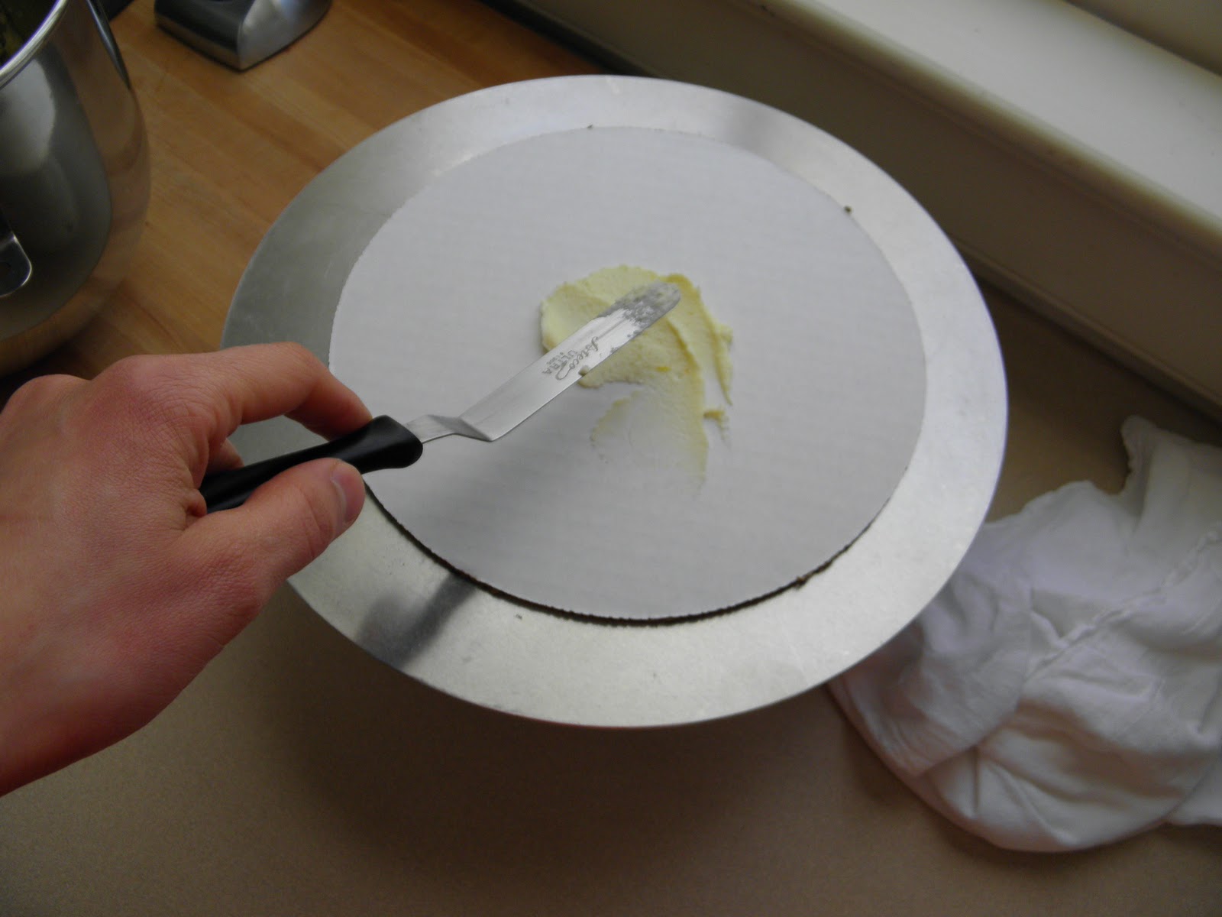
sensor-to-yellow butter smear near [653, 370] distance:
44.4 cm
nearer the camera, the round cake board near [625, 489] or the black spatula handle near [346, 449]:
The black spatula handle
camera-nearest of the spot at [463, 174] and the offset spatula:
The offset spatula
est. distance the metal turntable rim near [596, 651] to the offset spatula near [470, 422]:
9.5 cm
distance from camera to the metal turntable rim:
39.4 cm
the spot at [1070, 638] camera depth:
49.9 cm
